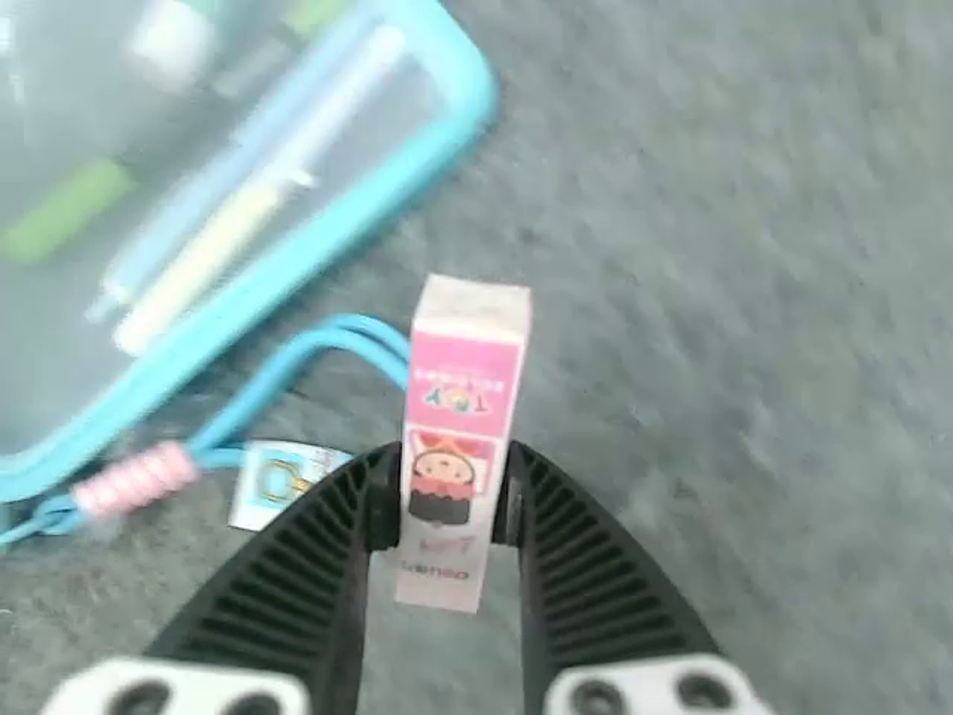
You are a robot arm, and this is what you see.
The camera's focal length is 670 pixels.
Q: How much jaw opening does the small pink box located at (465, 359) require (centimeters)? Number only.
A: 1.8
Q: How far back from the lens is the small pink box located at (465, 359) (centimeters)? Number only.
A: 10.2
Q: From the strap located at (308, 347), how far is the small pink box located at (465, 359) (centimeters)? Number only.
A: 12.5
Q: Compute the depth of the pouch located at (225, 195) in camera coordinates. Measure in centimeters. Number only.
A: 22.3
